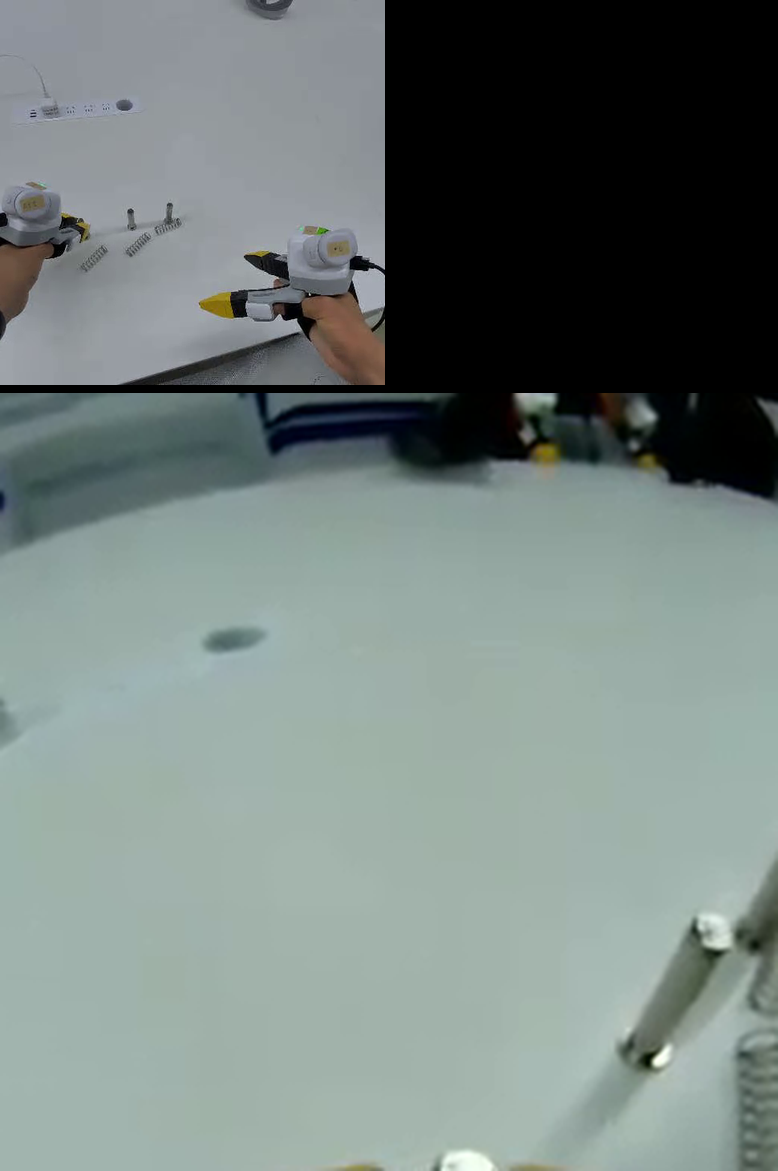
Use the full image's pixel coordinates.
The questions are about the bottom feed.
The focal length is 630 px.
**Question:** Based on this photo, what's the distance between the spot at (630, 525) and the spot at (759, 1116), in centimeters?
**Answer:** Roughly 78.1 centimeters

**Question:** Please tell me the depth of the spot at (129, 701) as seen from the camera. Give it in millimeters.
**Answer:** Roughly 342 millimeters

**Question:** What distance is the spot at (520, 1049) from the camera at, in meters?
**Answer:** Roughly 0.172 meters

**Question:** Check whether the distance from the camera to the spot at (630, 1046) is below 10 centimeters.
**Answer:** Nope

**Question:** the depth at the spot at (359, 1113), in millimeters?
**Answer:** Roughly 156 millimeters

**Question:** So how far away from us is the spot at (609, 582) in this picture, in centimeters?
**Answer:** Roughly 52.8 centimeters

